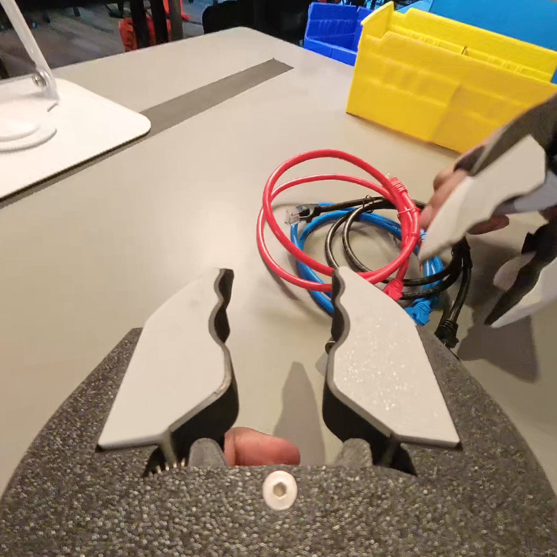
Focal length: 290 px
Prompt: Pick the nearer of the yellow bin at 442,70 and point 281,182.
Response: point 281,182

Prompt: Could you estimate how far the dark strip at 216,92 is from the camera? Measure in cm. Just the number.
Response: 42.5

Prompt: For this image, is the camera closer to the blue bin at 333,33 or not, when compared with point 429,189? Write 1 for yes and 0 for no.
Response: 0

